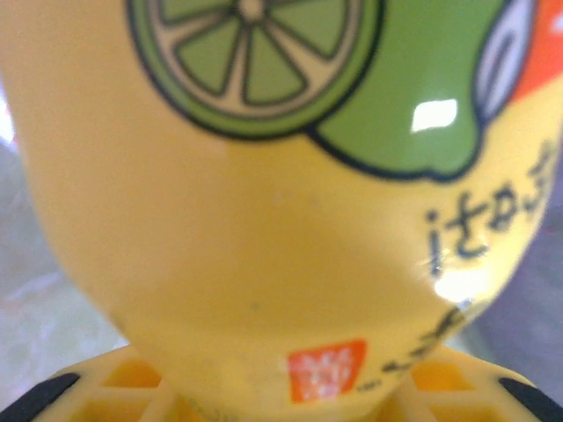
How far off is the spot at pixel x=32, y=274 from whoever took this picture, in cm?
Maybe 20.3 centimetres.
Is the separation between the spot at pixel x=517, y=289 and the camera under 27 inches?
yes
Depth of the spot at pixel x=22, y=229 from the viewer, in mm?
Estimated at 207 millimetres.
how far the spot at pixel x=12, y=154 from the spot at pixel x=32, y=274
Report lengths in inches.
roughly 3.1 inches
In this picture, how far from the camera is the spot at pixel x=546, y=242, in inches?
That's 12.3 inches.
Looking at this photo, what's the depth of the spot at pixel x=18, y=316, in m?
Its depth is about 0.197 metres.
